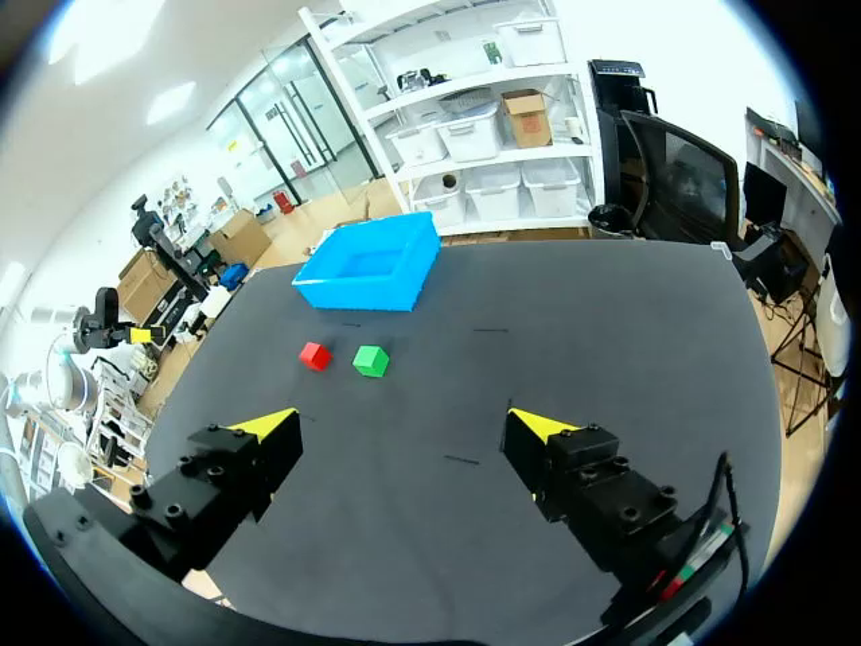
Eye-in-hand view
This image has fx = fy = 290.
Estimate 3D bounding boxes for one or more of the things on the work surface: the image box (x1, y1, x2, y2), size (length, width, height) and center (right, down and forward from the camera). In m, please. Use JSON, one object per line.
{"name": "green cube", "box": [352, 346, 389, 378], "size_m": [0.037, 0.029, 0.027], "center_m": [-0.073, 0.053, 0.355]}

